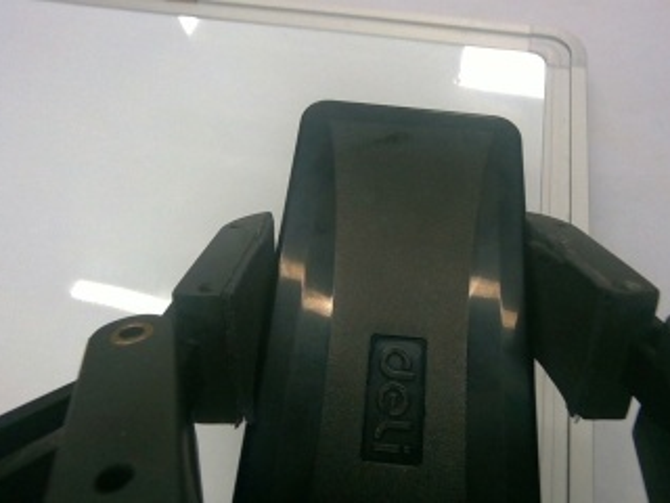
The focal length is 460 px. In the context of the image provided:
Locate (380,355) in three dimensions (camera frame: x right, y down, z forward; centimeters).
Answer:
(0.8, 1.7, 7.5)

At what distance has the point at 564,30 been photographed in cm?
22.3

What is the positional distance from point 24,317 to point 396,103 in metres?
0.166

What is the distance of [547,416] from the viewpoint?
0.432ft

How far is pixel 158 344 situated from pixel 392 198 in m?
0.048

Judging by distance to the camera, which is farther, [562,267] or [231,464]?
[231,464]

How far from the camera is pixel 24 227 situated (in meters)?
0.184

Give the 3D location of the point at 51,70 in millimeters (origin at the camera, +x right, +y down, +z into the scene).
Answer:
(-137, -88, 228)

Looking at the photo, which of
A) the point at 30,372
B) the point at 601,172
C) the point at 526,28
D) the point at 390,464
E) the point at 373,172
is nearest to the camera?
the point at 390,464

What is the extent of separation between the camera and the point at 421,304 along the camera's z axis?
0.078 metres

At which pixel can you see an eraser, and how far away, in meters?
(400, 260), 0.081 meters

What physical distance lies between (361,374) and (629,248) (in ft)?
0.464

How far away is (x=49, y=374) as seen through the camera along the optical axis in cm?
15.7

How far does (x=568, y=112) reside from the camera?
0.607 feet

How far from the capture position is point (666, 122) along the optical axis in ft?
0.627

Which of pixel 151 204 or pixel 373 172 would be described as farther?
pixel 151 204

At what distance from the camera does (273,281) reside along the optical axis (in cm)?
8.5
